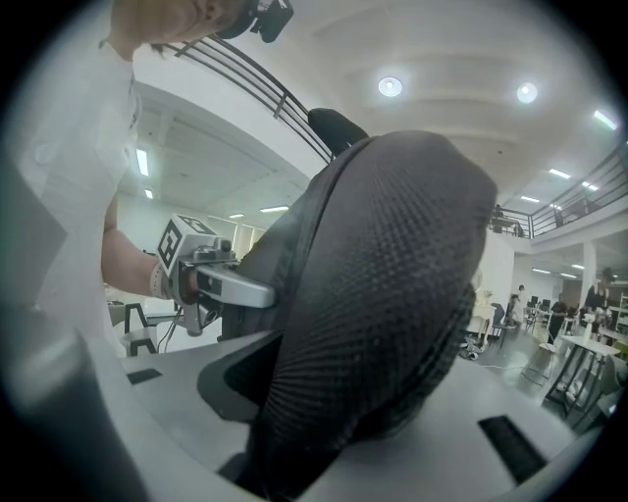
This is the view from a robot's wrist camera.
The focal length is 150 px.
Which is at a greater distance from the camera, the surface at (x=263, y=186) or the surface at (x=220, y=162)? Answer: surface at (x=263, y=186)
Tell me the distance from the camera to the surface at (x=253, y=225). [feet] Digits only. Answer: 16.4
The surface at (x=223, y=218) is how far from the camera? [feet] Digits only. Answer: 15.7
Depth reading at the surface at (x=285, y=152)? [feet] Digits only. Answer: 5.2
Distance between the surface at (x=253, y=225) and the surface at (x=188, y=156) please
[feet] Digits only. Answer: 10.9
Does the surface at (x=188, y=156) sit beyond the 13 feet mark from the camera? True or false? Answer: False.
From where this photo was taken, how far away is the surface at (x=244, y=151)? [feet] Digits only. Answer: 5.5
